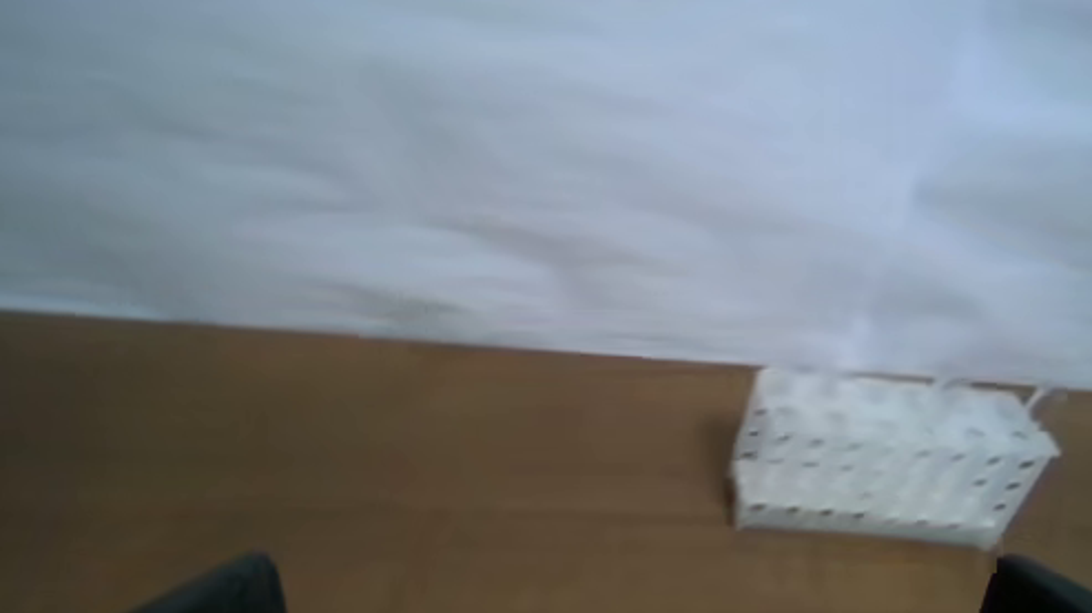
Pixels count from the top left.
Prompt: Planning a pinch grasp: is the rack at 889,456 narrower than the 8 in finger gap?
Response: yes

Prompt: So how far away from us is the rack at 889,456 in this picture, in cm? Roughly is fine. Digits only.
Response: 43

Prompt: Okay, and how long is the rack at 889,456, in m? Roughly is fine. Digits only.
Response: 0.19

